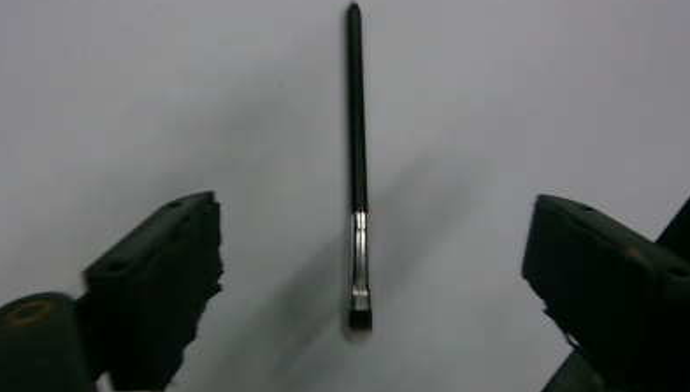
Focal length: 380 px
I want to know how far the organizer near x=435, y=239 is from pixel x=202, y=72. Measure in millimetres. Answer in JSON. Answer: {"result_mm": null}
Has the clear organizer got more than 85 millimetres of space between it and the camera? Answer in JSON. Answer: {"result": null}
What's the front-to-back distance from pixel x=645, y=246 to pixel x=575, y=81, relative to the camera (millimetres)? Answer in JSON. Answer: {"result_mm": 130}
